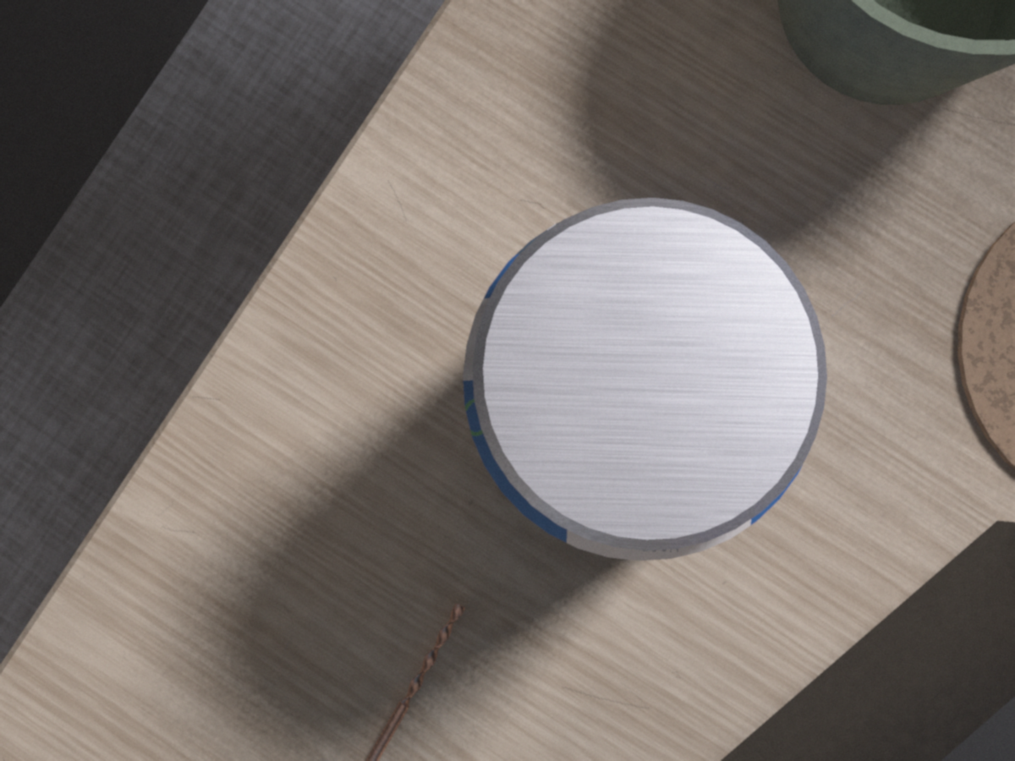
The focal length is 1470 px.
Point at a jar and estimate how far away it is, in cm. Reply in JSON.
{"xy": [644, 379], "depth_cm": 25.9}
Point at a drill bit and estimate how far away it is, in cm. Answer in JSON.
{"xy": [414, 687], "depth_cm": 38.9}
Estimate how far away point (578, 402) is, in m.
0.259
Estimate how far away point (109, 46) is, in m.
1.094
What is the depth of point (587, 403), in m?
0.259
